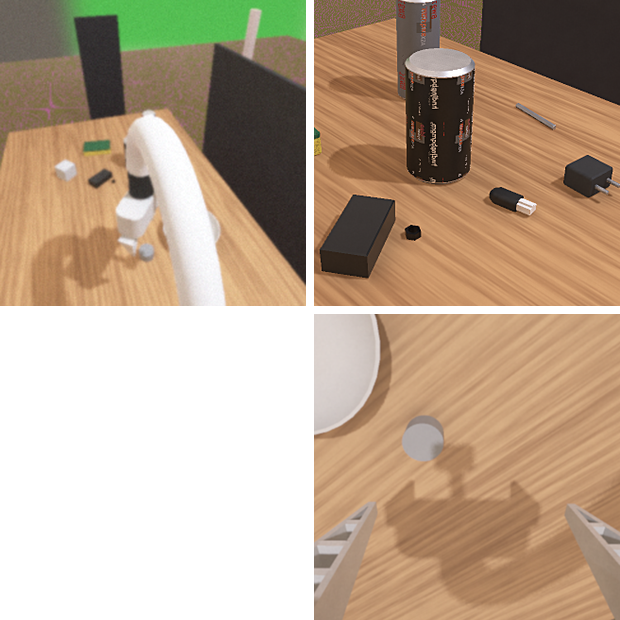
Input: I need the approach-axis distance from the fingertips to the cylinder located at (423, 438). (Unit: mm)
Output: 102
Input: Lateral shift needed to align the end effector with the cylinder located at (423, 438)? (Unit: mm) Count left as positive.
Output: 37
